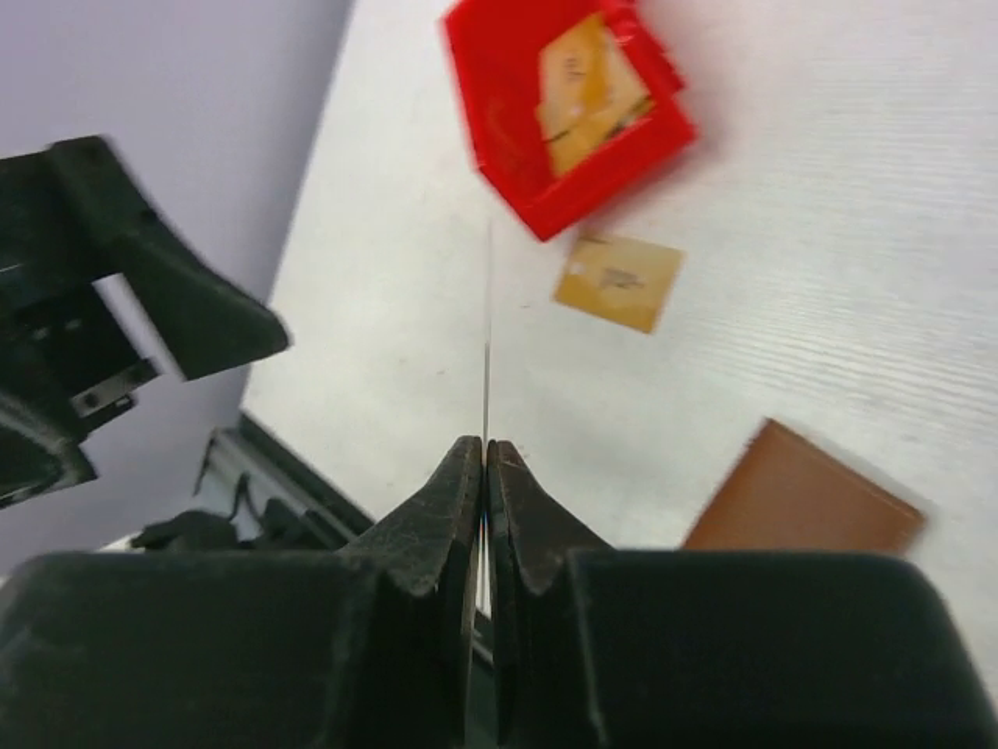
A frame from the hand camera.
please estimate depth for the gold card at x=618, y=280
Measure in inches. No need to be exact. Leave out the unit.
16

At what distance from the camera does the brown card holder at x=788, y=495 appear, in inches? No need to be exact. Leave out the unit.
12

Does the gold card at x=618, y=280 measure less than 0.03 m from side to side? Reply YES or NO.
NO.

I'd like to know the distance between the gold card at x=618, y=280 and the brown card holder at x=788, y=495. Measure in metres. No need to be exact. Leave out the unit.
0.17

